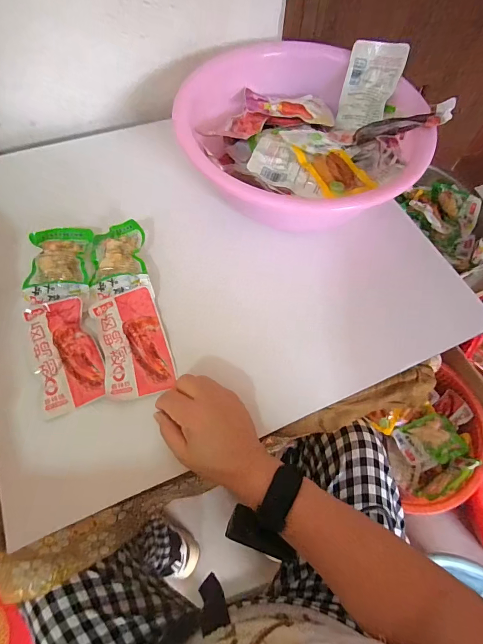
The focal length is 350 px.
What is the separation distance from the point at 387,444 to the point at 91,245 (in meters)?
0.74

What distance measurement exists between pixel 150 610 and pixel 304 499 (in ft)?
0.81

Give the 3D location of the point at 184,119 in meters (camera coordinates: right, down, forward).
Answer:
(-0.076, -0.267, 0.460)

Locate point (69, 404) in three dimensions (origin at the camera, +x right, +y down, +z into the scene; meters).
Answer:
(-0.191, 0.092, 0.388)

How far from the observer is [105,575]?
39.9 centimetres

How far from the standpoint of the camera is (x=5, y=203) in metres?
0.51

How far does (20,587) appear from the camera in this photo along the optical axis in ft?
1.21

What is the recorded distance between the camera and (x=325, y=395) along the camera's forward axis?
1.353 feet

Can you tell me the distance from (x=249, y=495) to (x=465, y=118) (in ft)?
4.50

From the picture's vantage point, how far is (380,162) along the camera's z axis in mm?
532

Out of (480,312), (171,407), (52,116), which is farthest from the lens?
(52,116)

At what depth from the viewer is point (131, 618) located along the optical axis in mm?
384

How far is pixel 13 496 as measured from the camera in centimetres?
34.7

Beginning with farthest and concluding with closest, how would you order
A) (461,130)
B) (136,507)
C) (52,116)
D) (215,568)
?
(461,130) → (215,568) → (52,116) → (136,507)

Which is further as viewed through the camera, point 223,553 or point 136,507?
point 223,553

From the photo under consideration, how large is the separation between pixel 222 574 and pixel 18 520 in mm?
561

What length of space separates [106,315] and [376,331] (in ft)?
1.23

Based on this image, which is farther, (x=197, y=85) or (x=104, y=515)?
(x=197, y=85)

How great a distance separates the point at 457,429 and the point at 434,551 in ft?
0.89

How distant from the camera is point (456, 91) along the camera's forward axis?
3.385ft

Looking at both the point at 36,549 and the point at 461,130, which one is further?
the point at 461,130

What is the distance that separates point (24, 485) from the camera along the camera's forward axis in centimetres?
35.2

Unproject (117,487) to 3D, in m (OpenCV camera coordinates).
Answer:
(-0.126, 0.168, 0.355)
